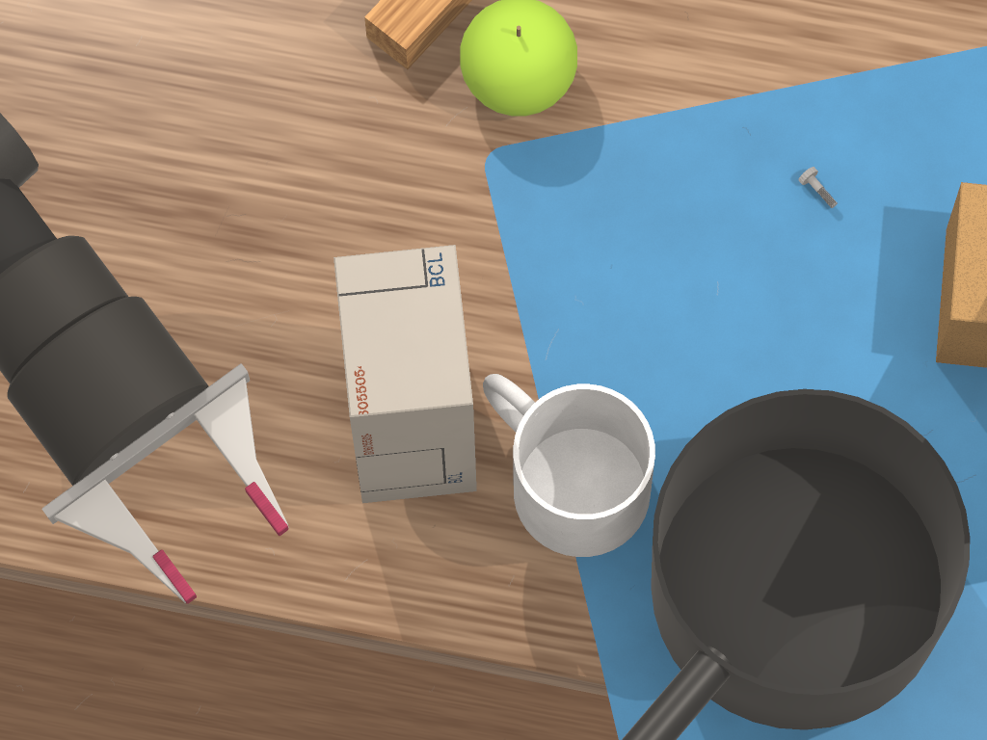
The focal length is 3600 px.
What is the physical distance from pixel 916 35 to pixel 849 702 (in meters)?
0.42

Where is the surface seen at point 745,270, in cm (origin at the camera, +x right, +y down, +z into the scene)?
(14.5, -5.8, 207.8)

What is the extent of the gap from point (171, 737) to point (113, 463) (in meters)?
0.95

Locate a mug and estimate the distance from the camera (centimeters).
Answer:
[577,464], 203.7 centimeters

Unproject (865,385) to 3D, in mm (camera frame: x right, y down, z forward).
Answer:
(212, 9, 2055)

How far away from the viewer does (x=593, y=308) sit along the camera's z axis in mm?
2071

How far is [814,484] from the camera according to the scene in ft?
6.67

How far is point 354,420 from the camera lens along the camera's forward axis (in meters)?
1.89

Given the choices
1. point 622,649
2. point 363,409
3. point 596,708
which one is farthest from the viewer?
point 596,708

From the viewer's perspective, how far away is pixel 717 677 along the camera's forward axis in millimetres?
1907

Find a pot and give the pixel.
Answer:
(802, 563)

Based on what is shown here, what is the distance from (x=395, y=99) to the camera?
6.933 ft

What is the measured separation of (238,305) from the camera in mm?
2073

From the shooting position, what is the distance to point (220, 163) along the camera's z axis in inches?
82.73

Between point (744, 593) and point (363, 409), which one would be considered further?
point (744, 593)

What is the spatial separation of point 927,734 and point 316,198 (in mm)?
468

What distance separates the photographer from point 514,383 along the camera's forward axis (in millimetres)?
1989

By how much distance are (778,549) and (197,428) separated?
1.104 ft

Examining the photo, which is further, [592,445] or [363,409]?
[592,445]
